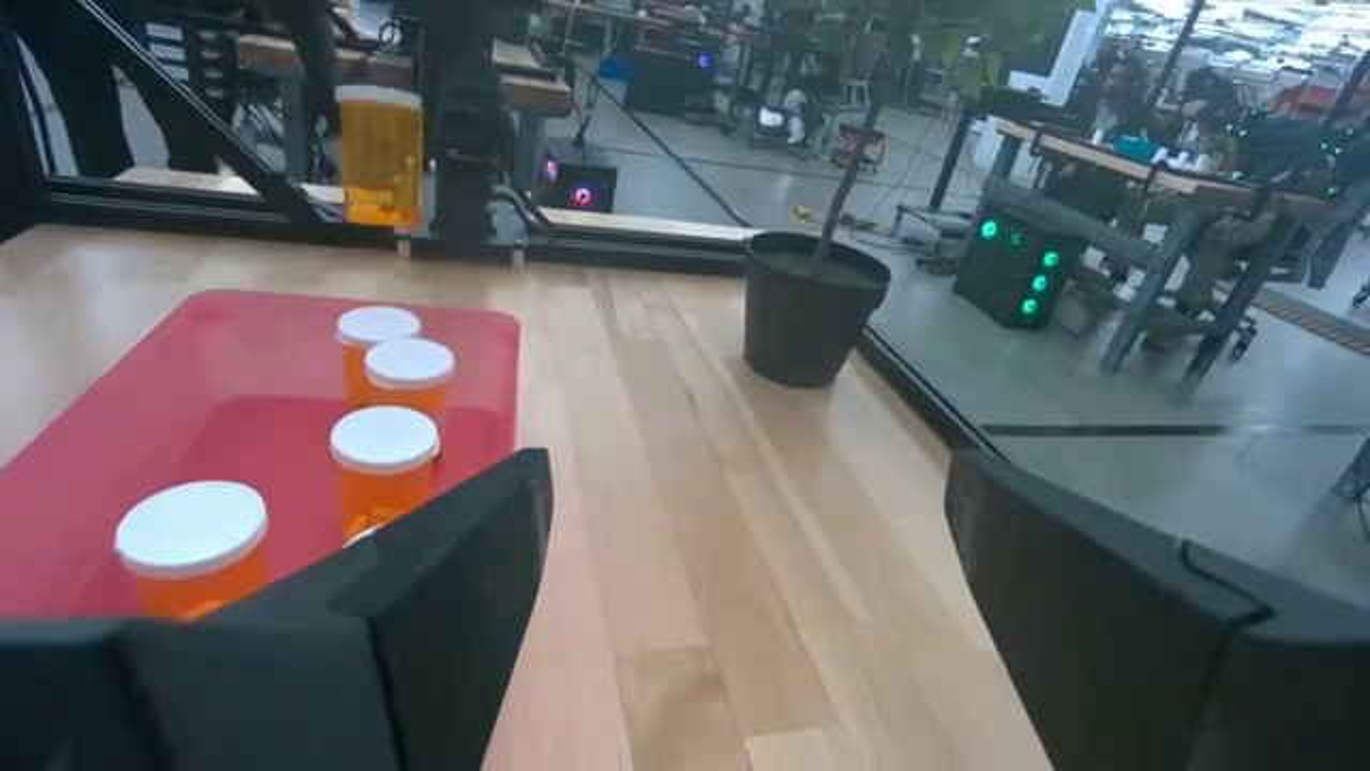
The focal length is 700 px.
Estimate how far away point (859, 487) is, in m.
0.469
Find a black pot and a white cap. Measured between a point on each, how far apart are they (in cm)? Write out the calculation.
Black pot: pixel (810, 307), depth ≈ 52.7 cm
White cap: pixel (193, 527), depth ≈ 24.4 cm
Offset in the image plane ≈ 29.1 cm
Depth offset = 52.7 - 24.4 = 28.3 cm
Distance = √(offset in the image plane² + depth offset²) = √(29.1² + 28.3²) = 40.6 cm
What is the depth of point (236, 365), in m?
0.405
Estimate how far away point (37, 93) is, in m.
0.582
